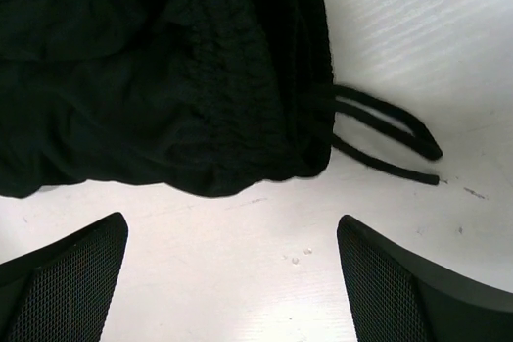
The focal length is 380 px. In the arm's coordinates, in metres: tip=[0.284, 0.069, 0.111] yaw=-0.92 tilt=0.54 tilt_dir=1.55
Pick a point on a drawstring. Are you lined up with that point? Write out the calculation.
Drawstring: at (419, 141)
Where the gripper would land: (277, 162)
Offset right in the picture ≈ 0.062 m
Offset up in the picture ≈ 0.003 m
Picture right, in the arm's axes = (cos(yaw), sin(yaw)) = (cos(-0.92), sin(-0.92)) = (0.606, -0.796)
Picture up, in the arm's axes = (-sin(yaw), cos(yaw)) = (0.796, 0.606)
Move = offset right * picture right + offset up * picture up = 0.062 * (0.606, -0.796) + 0.003 * (0.796, 0.606) = (0.040, -0.048) m
Goal = tip + move = (0.284, 0.069) + (0.040, -0.048) = (0.324, 0.021) m
Length of the move = sqrt(0.040^2 + (-0.048)^2) = 0.062 m
Lined up (within 0.02 m)? 0.062 >= 0.02, so no
